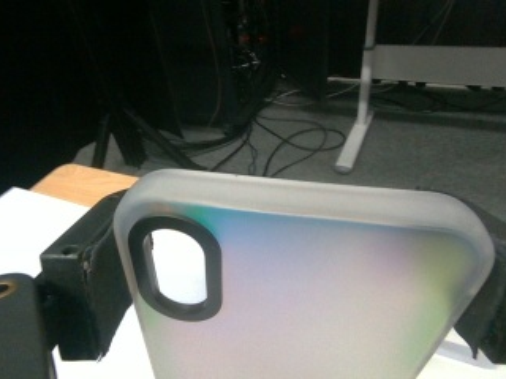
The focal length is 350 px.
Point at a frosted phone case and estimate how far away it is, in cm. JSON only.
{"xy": [348, 267], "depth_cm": 6.7}
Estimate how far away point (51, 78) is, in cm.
128.9
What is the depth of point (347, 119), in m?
1.748
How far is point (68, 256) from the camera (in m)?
0.065
